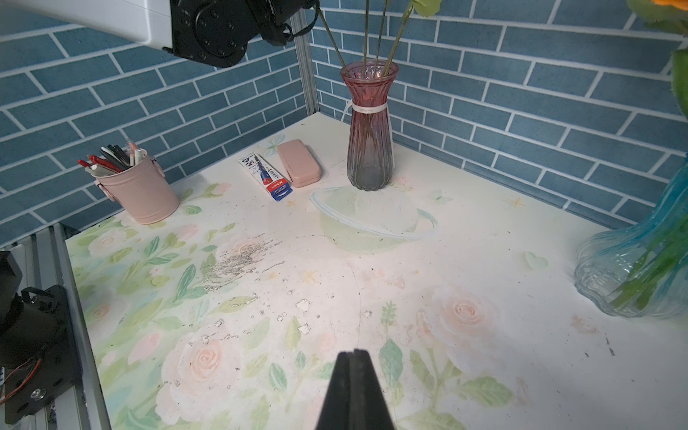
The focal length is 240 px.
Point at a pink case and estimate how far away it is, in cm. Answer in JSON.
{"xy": [299, 163], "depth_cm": 57.4}
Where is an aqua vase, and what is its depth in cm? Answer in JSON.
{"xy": [631, 269], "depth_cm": 29.5}
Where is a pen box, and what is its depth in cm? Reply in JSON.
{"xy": [254, 163], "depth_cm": 61.8}
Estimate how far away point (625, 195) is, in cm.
41.1
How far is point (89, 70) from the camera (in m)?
0.46
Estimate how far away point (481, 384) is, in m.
0.29
